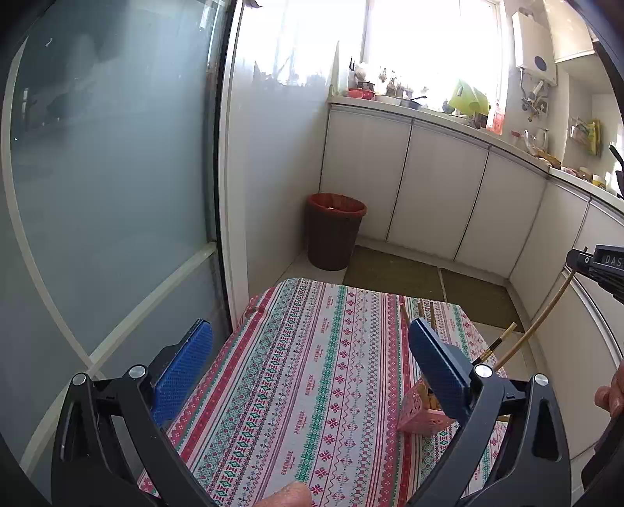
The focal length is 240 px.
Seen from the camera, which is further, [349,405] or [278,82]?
[278,82]

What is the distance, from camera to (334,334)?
464 mm

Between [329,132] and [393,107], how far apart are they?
13.22 inches

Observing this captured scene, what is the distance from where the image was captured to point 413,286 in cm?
106.2

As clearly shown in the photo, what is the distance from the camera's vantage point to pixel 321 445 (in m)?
0.269

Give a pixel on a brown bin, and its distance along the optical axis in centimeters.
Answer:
(334, 234), 100.6 centimeters

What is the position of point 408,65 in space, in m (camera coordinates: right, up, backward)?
(0.672, 1.320, -1.184)

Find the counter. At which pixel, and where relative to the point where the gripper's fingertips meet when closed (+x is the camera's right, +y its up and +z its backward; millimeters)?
(448, 119), offset (613, 642, -699)

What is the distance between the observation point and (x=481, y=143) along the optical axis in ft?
2.704

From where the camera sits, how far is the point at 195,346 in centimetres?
8.9

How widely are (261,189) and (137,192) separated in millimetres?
470

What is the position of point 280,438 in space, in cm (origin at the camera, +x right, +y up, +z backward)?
(-4.7, -26.6, -27.3)

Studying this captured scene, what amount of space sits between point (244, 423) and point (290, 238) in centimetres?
78.9

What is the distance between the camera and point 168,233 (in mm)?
262

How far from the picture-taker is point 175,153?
234mm

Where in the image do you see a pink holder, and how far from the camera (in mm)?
(423, 415), 243 mm

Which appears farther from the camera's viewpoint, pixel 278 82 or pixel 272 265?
pixel 272 265

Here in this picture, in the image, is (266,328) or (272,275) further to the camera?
(272,275)

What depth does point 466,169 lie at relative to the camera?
912 mm

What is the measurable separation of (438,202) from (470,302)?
52.1 cm
